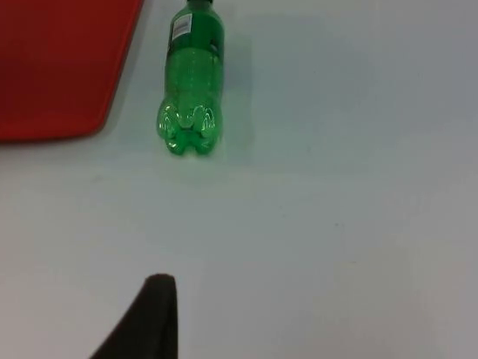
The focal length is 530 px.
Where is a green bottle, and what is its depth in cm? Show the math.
Location: (190, 117)
Opposite edges: (165, 67), (222, 69)
Apparent size = √((222 - 165)² + (69 - 67)²) = 57 px
Actual size ≈ 5.6 cm
Depth = focal length · actual size / apparent size = 530 · 5.6 / 57 = 52.1 cm
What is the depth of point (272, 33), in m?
0.627
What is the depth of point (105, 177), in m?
0.500
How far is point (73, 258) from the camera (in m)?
0.445
